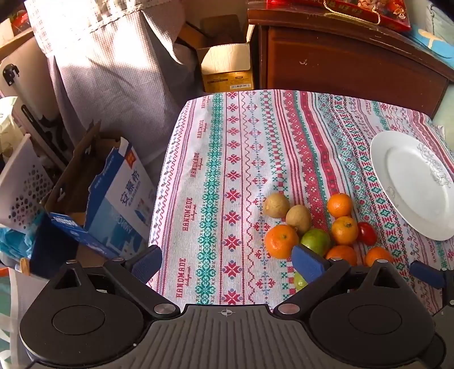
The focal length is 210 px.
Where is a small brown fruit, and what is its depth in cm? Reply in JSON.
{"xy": [276, 205], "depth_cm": 20.7}
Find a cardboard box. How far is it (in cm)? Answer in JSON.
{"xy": [98, 201], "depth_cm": 35.8}
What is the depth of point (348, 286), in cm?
7.6
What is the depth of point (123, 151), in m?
0.42
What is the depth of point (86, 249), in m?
0.56
